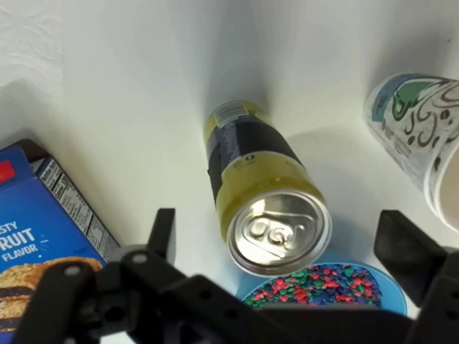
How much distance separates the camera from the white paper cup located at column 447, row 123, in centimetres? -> 21.2 centimetres.
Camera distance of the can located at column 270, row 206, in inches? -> 7.3 inches.
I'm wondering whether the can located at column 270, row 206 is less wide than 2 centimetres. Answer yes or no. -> No.
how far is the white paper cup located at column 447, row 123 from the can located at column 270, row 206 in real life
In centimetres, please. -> 11.8 centimetres.
